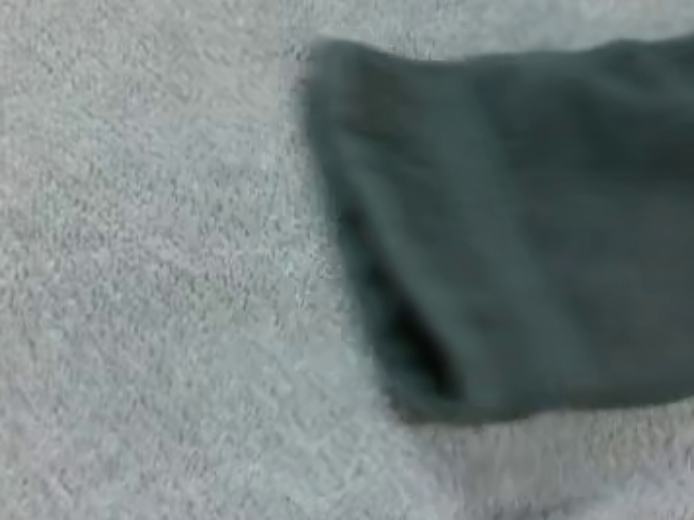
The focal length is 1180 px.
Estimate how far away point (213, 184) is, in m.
0.352
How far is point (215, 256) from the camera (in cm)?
34.7
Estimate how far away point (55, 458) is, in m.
0.307
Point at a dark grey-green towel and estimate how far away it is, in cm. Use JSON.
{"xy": [622, 222], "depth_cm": 43.6}
